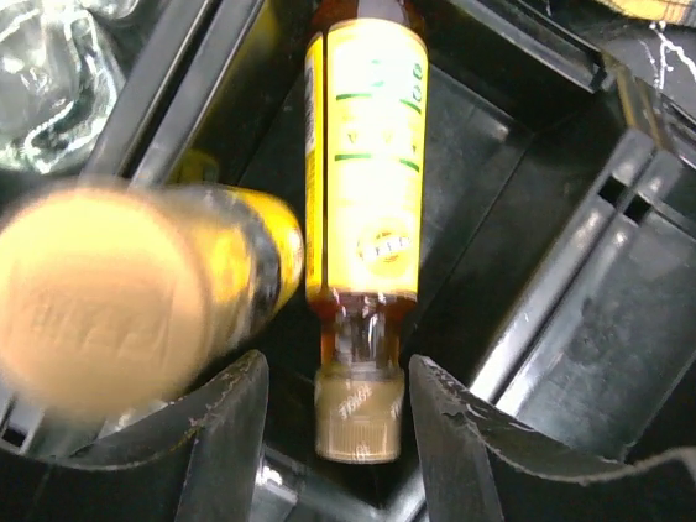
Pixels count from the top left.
**If we only count the gripper's forward direction, how far is the yellow-capped sauce bottle located at column 366, row 61 from the fingertips? Reply in plain English.**
Moving straight along its axis, the tool tip reaches the level of the yellow-capped sauce bottle located at column 366, row 61 after 74 mm.

**What is the Euclidean distance from the gripper fingertips to the yellow-labelled sauce bottle located at column 114, row 287? Reply in plain English.**
The separation between the fingertips and the yellow-labelled sauce bottle located at column 114, row 287 measures 98 mm.

**How far do the fingertips need to slide left or right to match up with the yellow-capped sauce bottle located at column 366, row 61? Reply in plain English.**
The arm's lateral step to align the jaws with the yellow-capped sauce bottle located at column 366, row 61 is 7 mm to the right.

